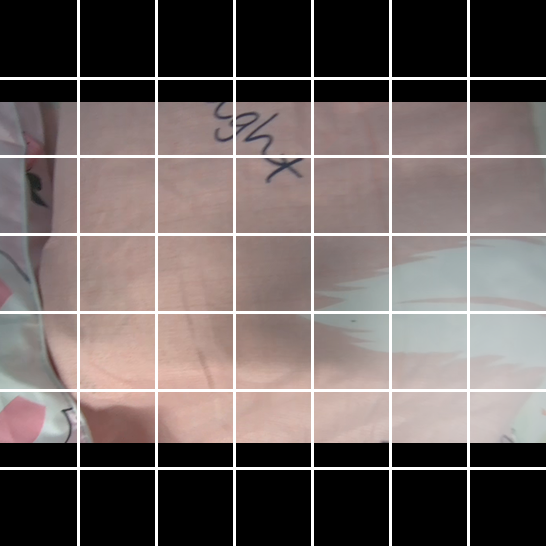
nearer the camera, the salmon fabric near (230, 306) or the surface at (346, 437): The salmon fabric near (230, 306)
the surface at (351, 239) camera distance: 0.155 meters
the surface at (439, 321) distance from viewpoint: 0.152 meters
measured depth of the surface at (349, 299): 0.152 meters
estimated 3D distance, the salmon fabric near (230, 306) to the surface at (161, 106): 0.133 meters
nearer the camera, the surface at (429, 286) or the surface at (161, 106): The surface at (429, 286)
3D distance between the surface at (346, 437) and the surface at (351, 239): 0.133 meters
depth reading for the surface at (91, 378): 0.162 meters
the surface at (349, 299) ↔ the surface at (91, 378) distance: 0.176 meters
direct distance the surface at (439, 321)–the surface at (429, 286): 0.019 meters
